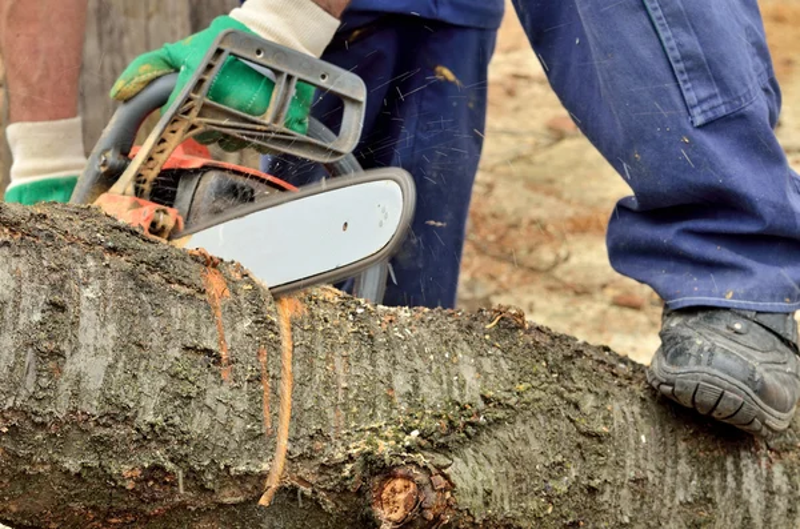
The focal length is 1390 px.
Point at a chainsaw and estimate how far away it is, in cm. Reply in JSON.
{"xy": [244, 193], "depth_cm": 160.9}
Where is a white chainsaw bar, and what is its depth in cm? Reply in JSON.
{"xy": [314, 229], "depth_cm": 150.2}
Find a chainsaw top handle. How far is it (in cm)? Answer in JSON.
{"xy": [220, 117], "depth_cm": 159.2}
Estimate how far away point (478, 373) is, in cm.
148.5
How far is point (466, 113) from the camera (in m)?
2.219
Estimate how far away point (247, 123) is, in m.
1.593
